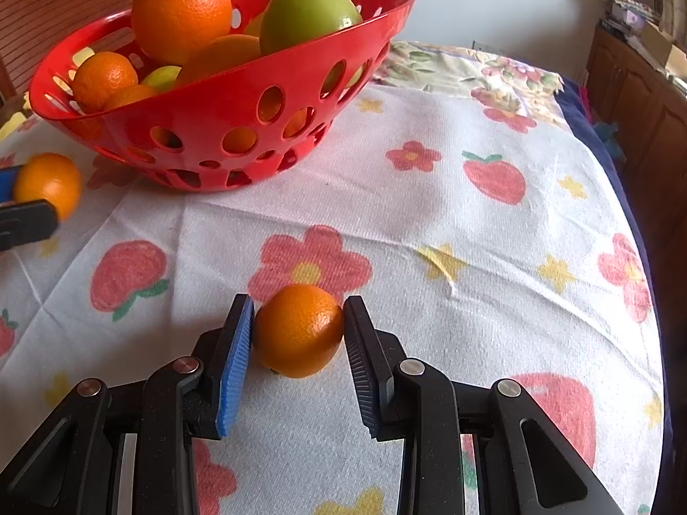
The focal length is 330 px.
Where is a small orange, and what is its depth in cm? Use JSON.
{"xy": [298, 331], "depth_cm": 10.5}
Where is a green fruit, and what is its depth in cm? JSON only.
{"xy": [307, 11], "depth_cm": 11.4}
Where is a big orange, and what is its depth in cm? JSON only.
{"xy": [182, 8], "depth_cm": 17.9}
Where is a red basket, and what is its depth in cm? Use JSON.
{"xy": [171, 136], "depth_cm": 12.4}
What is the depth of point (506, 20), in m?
1.32
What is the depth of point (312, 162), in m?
0.21
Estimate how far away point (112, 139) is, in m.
0.12
